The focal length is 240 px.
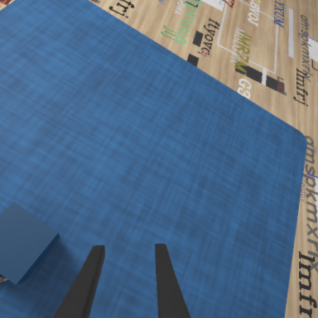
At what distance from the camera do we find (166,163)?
0.270 meters

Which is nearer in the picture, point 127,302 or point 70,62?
point 127,302

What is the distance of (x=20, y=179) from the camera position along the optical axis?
0.216 metres

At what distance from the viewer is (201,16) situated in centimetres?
39.9

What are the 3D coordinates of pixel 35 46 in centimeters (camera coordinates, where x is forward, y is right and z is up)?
(27.4, -14.2, 13.0)

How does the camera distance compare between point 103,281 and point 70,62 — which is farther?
point 70,62

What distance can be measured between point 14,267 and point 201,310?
164 mm

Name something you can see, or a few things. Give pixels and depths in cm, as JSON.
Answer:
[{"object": "block", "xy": [15, 243], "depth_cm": 16.3}]

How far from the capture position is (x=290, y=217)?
11.71 inches

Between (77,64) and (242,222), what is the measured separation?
0.264 meters

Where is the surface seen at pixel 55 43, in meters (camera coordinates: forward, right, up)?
(0.284, -0.122, 0.137)

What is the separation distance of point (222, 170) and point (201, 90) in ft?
0.379

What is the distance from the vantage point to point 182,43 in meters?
0.358

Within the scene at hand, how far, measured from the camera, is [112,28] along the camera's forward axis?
323mm

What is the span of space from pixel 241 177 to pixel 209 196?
0.055 m

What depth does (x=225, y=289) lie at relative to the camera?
238mm

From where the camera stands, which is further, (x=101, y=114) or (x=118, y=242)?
(x=101, y=114)

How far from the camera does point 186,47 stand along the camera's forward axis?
358mm
